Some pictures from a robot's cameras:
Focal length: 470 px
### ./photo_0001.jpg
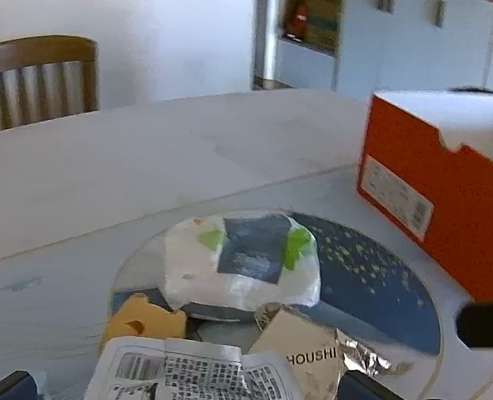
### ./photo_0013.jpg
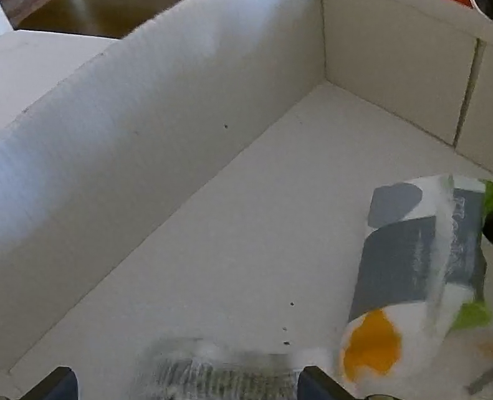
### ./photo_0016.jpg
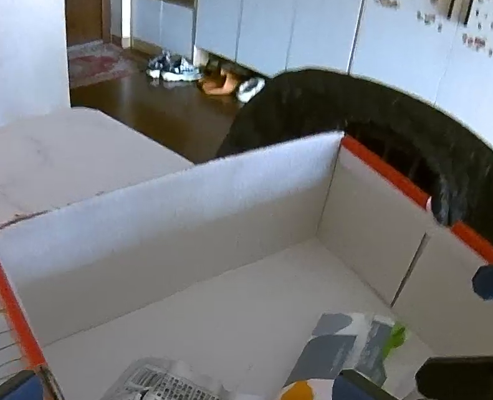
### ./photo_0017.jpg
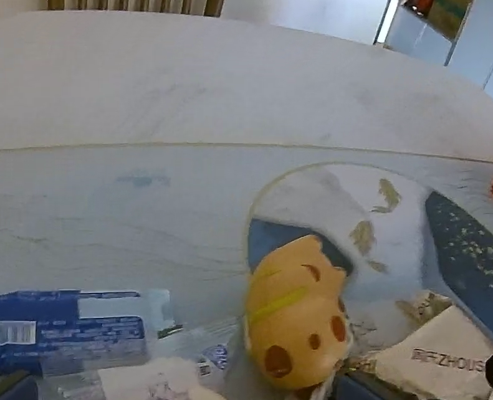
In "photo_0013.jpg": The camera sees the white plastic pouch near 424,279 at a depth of 16.9 centimetres.
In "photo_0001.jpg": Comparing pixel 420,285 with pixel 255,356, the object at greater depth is pixel 420,285.
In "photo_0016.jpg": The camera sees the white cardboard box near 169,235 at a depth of 31.6 centimetres.
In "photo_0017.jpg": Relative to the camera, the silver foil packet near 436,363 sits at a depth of 21.0 centimetres.
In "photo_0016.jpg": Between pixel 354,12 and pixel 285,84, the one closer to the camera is pixel 285,84.
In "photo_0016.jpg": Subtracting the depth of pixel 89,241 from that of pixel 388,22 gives 150.6 centimetres.
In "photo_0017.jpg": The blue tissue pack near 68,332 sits 19.5 centimetres from the camera.
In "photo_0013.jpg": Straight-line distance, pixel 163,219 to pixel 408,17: 17.6 centimetres.
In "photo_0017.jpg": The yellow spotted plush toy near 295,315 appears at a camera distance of 19.6 centimetres.
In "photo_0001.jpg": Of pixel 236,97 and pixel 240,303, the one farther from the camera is pixel 236,97.
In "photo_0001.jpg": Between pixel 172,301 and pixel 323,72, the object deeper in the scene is pixel 323,72.
